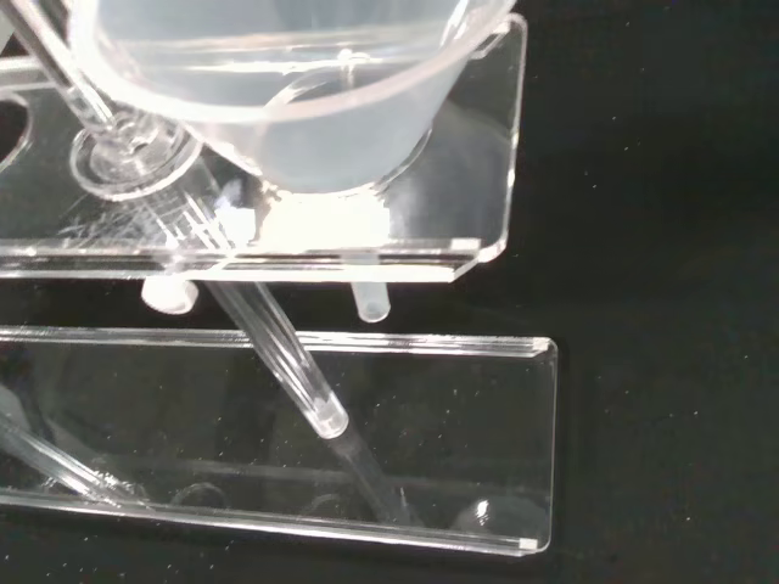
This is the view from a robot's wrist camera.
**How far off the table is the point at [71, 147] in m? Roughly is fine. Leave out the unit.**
0.19

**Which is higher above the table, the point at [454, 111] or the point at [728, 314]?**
point at [454, 111]

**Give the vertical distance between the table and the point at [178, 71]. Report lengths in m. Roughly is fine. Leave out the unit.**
0.20

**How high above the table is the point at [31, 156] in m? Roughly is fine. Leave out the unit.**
0.19

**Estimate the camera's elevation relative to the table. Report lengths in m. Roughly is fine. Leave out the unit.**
0.30

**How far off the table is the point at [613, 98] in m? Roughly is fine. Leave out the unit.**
0.00

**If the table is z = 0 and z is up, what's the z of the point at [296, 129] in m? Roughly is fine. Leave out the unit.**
0.22

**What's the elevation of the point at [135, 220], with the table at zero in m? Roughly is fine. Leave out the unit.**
0.18

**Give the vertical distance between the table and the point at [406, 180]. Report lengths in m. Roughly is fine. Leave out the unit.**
0.19

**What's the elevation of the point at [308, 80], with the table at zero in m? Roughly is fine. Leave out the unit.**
0.19

